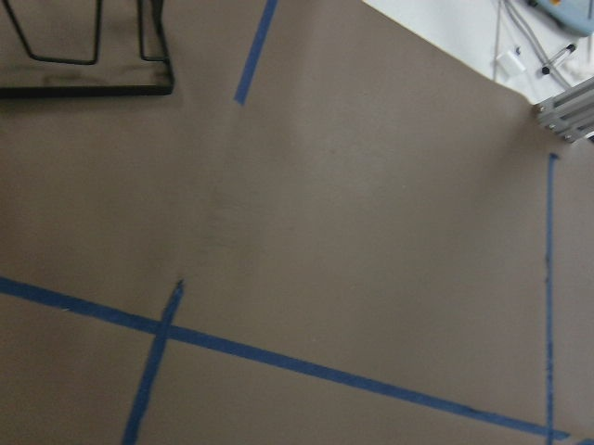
farther-by the point at (515, 126) vs the point at (167, 106) = 18.3 centimeters
farther-by the point at (262, 99) vs the point at (41, 133) = 8.4 centimeters
